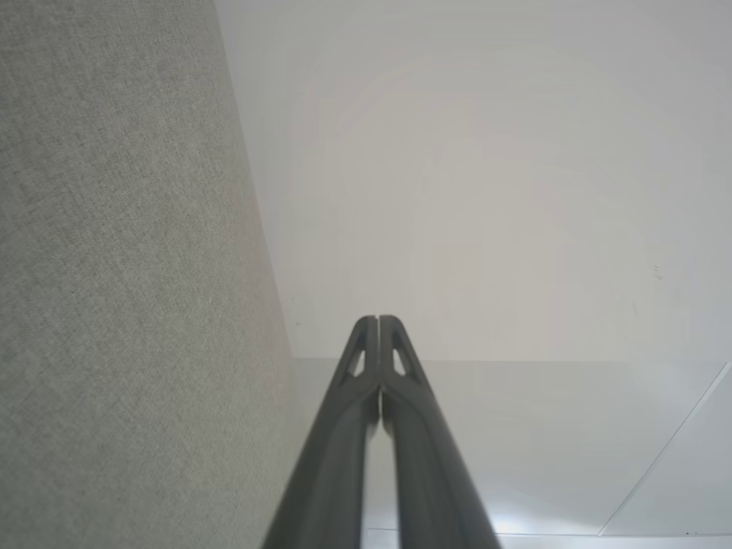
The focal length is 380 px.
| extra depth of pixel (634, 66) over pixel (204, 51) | 130 mm |
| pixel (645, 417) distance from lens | 742 mm |
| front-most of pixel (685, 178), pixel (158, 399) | Pixel (158, 399) |
